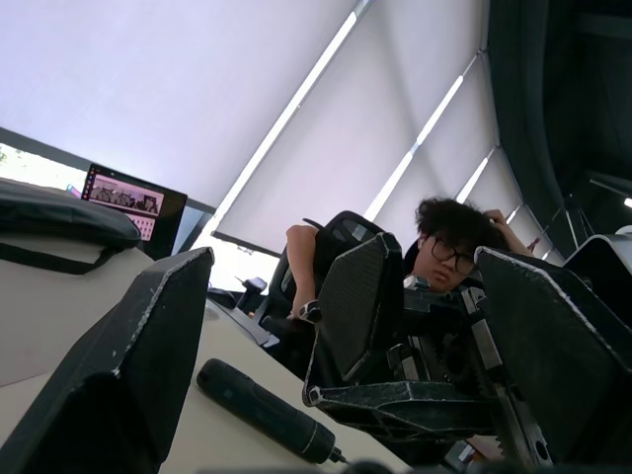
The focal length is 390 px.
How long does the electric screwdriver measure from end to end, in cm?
19.9

